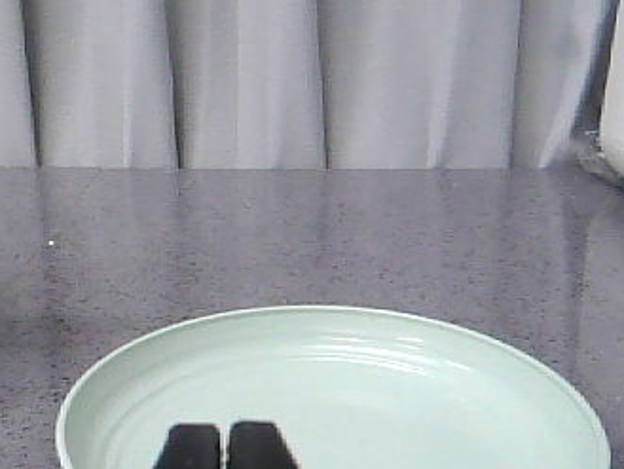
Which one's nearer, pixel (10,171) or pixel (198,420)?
Pixel (198,420) is closer.
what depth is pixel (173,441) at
Pixel (173,441) sits about 109 mm away.
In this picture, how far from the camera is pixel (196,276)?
565 mm or so.
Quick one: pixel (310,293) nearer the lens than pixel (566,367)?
No.
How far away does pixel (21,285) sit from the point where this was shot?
The camera is 545 mm from pixel (21,285).
